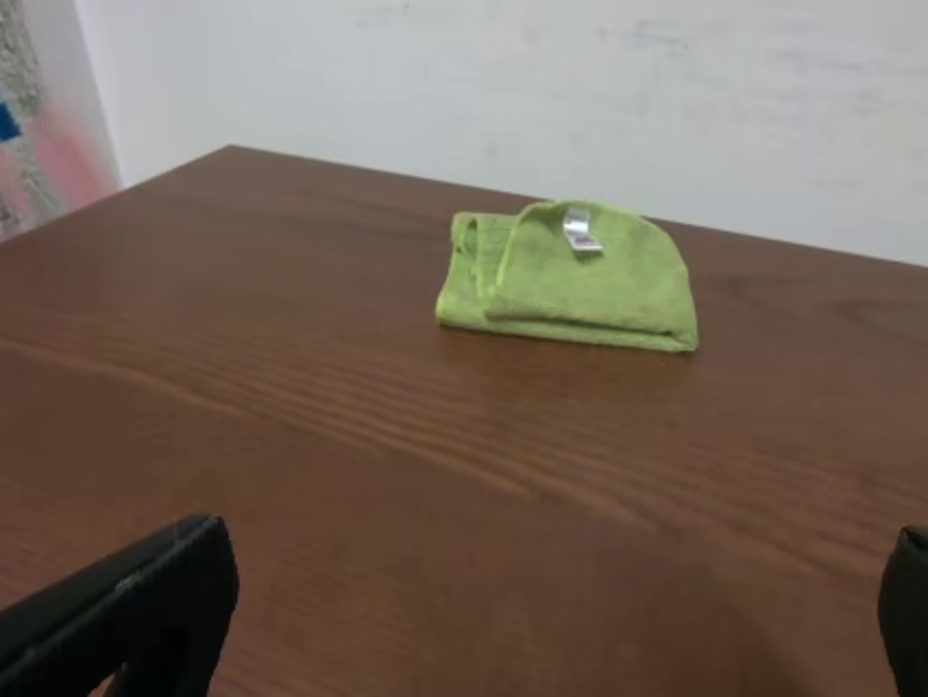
Operator: Should the TCP slide left or right to align with the small white tag?
Robot: Right
Operator: How far across, left or right, is the green cloth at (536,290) from the jaws?
Robot: Left 0.012 meters
Operator: If we only count the gripper's forward direction, how far is the green cloth from the fingertips?
Robot: 0.343 meters
Operator: how far ahead along the gripper direction is the small white tag
Robot: 0.391 meters
